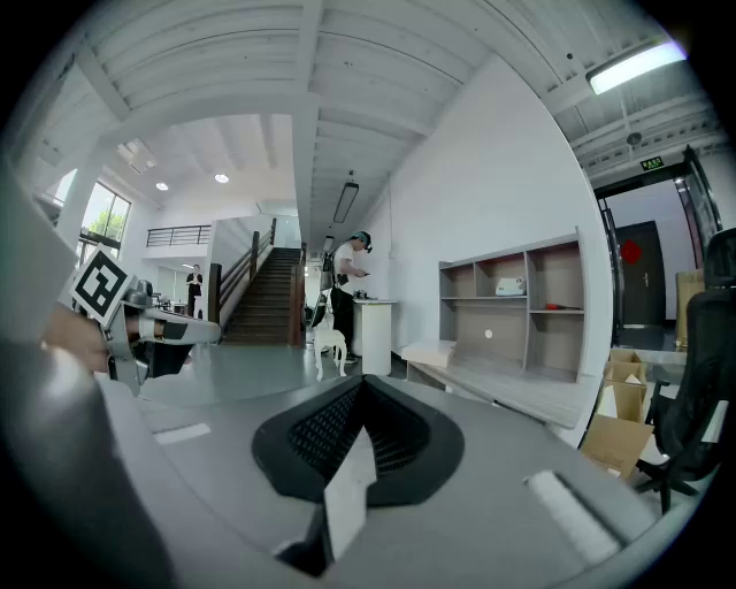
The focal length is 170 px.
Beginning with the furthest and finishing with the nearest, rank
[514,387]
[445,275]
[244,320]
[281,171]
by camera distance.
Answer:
[281,171] > [244,320] > [445,275] > [514,387]

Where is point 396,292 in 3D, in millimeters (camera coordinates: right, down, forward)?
(381, 50, 2143)

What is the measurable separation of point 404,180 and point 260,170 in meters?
4.245

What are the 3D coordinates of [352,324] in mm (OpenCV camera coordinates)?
(-158, 435, 2052)

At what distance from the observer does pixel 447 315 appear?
119.8cm

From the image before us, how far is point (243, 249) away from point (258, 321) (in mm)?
1938

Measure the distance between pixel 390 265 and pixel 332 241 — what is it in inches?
103.24

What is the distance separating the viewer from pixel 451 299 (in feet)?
3.944

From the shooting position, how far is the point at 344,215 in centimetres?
293.9

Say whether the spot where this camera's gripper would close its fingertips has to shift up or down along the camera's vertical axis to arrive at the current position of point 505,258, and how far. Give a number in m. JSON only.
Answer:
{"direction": "up", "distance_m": 0.217}

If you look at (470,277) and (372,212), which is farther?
(372,212)

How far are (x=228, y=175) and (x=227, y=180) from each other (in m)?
0.152

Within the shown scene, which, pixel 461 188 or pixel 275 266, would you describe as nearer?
pixel 461 188

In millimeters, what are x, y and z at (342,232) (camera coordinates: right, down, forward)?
(-626, -1491, 4492)

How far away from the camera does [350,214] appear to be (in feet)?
11.611

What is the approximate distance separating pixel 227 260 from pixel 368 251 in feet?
9.264

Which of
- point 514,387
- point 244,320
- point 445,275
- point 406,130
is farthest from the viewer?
point 244,320

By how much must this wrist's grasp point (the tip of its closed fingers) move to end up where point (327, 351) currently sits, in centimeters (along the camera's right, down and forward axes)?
(-54.1, 84.2, 226.1)

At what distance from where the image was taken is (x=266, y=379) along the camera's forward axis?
1497 millimetres

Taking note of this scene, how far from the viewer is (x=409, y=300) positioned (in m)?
1.829

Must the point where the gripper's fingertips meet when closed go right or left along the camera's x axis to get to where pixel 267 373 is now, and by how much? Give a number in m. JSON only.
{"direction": "left", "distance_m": 1.049}

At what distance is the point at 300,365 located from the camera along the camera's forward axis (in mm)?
1917

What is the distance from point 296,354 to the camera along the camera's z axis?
7.461ft

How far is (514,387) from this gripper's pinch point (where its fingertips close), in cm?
75.7

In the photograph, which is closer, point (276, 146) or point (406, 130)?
point (406, 130)

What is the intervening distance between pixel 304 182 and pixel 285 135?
198.1 centimetres

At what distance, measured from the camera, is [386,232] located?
2.420 metres
